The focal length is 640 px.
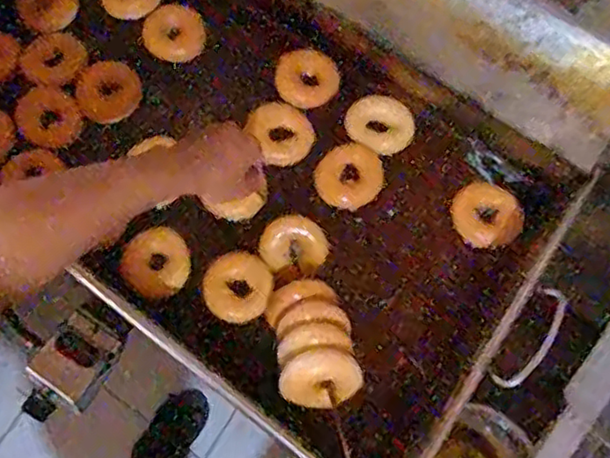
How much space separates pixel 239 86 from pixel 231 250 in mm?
249

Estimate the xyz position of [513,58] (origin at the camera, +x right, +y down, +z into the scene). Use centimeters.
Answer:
(26.1, -21.5, 80.4)

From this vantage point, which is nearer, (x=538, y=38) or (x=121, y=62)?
(x=538, y=38)

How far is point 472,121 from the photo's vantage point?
843 mm

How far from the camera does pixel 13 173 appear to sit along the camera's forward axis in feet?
2.761

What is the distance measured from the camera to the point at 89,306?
89.1cm

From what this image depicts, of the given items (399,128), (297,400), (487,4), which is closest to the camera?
(297,400)

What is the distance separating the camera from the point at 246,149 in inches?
34.66

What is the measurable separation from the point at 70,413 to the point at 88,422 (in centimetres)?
2.7

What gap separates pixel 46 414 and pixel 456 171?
25.52 inches

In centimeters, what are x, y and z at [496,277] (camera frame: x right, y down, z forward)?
(24.2, 5.9, 83.9)

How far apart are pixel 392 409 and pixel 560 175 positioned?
0.359m

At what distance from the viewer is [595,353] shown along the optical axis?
2.417 feet

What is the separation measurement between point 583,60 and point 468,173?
195 millimetres

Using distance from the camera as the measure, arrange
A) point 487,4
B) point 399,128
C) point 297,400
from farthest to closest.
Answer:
point 399,128, point 487,4, point 297,400

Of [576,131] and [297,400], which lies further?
[576,131]

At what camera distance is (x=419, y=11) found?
0.841m

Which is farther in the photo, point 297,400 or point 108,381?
point 108,381

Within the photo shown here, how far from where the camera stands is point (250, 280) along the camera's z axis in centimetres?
82.0

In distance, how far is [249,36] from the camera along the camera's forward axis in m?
0.907

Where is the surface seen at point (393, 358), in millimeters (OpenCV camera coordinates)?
(105, 154, 801)

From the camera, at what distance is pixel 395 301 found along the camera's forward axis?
0.841m

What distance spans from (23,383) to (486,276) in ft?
2.079
